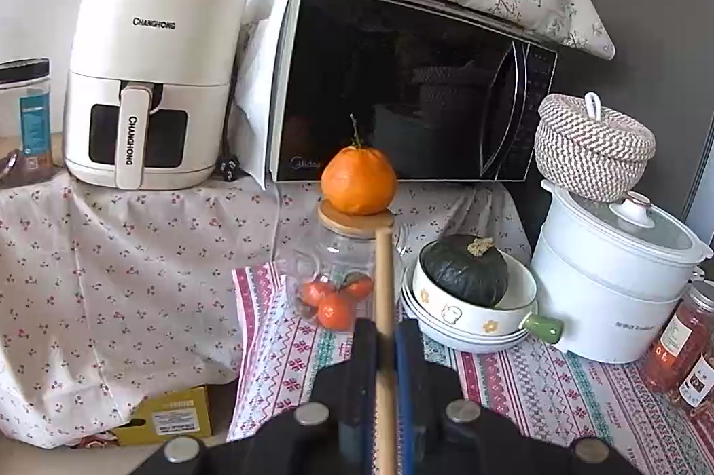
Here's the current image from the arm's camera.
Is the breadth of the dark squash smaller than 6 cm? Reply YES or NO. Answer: NO
